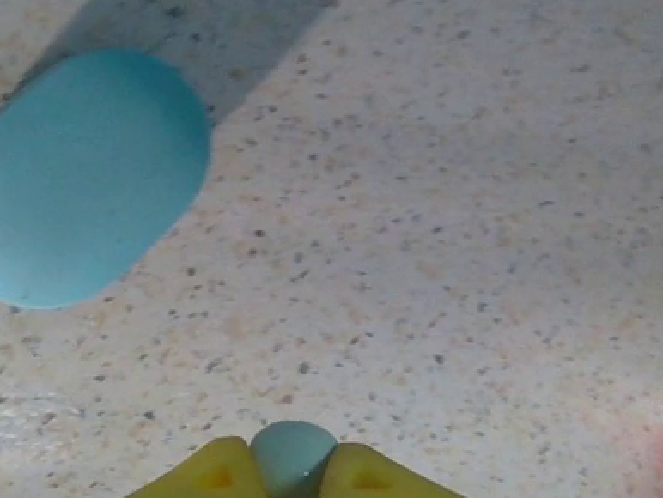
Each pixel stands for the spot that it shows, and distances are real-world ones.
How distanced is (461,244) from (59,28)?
134 millimetres

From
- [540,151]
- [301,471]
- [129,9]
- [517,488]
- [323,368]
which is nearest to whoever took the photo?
[301,471]

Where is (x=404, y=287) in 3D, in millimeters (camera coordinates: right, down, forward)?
(22, 12, 210)

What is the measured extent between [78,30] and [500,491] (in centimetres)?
21.1

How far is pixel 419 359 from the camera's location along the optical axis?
21.9 centimetres

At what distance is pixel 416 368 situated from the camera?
219 millimetres

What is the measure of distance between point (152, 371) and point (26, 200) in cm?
6.4

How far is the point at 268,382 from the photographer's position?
192 millimetres

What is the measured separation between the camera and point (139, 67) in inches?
5.23

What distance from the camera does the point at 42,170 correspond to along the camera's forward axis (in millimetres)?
126

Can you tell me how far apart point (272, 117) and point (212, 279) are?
4.5 centimetres

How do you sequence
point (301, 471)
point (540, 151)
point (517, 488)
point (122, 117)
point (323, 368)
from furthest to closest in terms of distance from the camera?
point (517, 488) → point (540, 151) → point (323, 368) → point (122, 117) → point (301, 471)

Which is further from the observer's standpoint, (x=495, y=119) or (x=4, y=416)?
(x=495, y=119)

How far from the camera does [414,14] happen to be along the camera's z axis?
0.626ft

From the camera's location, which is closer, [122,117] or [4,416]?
[122,117]

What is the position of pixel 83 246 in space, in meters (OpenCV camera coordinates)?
(-0.050, -0.001, 0.133)

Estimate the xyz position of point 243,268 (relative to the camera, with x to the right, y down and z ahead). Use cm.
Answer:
(-2.4, 0.5, 18.1)

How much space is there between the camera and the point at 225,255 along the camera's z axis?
0.177m

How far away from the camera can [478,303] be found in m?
0.227

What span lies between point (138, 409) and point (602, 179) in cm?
17.5

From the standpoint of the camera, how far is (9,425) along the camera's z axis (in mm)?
158

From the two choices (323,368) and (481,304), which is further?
(481,304)

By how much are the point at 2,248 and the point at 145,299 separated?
4.7 cm
